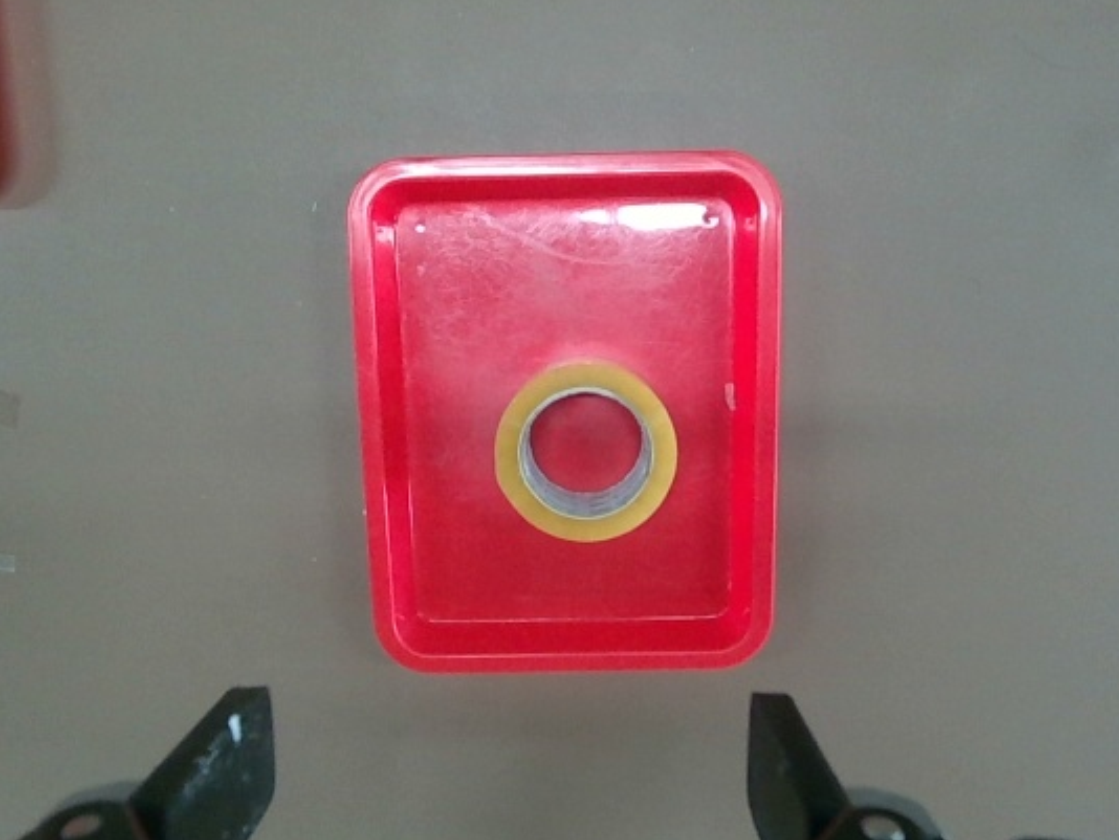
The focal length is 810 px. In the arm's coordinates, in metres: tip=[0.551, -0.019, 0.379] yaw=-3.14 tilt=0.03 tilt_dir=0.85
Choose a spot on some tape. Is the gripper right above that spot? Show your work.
Tape: at (583, 518)
Spot straight below the gripper: (562, 427)
Error right in the picture ~ 0.013 m
Error up in the picture ~ -0.050 m
Picture right, in the arm's axes = (cos(yaw), sin(yaw)) = (cos(-3.14), sin(-3.14)) = (-1.000, -0.002)
Picture up, in the arm's axes = (-sin(yaw), cos(yaw)) = (0.002, -1.000)
Move = error right * picture right + error up * picture up = 0.013 * (-1.000, -0.002) + (-0.050) * (0.002, -1.000) = (-0.013, 0.050) m
New position = tip + move = (0.551, -0.019) + (-0.013, 0.050) = (0.538, 0.031) m
Length of the move = sqrt((-0.013)**2 + 0.050**2) = 0.052 m
Lined up (within 0.02 m)? 0.052 >= 0.02, so no
